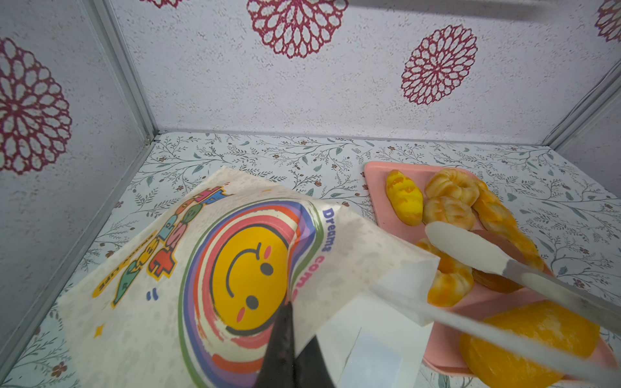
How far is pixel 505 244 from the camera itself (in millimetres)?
351

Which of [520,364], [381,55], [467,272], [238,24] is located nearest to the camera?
[520,364]

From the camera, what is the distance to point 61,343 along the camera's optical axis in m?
0.265

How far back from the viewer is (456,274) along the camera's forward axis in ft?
1.006

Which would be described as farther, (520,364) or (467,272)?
(467,272)

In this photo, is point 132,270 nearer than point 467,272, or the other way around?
point 132,270

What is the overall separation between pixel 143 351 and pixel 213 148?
1.538ft

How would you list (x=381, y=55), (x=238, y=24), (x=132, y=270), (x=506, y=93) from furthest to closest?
(x=506, y=93) → (x=381, y=55) → (x=238, y=24) → (x=132, y=270)

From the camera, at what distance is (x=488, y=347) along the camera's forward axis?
0.237m

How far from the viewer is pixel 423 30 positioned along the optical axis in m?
0.482

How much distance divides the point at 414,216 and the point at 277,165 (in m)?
0.302

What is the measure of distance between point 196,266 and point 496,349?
0.320 meters

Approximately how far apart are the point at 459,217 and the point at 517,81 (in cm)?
45.6

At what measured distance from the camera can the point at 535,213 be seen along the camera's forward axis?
465mm

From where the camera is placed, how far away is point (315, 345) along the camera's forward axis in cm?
6.8

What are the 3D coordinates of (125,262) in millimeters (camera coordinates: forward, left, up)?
(168, 128, -50)

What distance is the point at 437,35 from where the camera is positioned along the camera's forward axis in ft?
1.606

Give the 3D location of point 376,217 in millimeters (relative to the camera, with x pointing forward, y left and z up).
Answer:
(428, -165, -47)

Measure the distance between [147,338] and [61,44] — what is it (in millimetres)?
506

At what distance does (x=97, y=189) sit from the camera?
45.0cm

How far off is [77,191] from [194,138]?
250 mm

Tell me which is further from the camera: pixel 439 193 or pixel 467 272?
pixel 439 193

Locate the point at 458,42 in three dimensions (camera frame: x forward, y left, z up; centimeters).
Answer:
(50.0, -38.3, 32.1)
